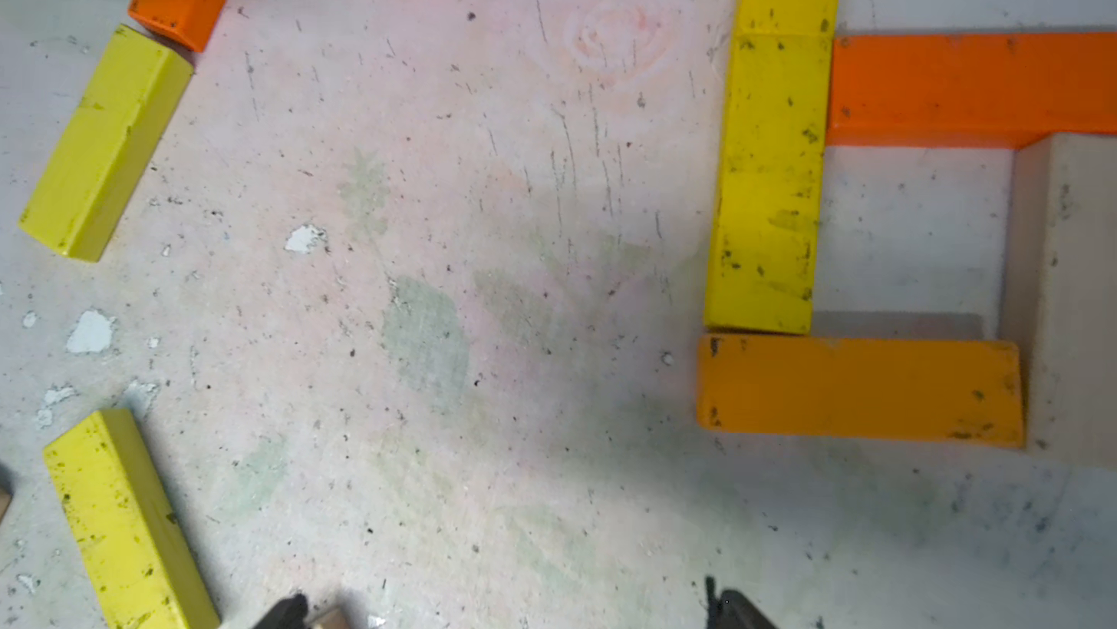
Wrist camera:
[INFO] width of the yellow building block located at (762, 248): 3.1 centimeters
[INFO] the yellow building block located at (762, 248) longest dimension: 9.0 centimeters
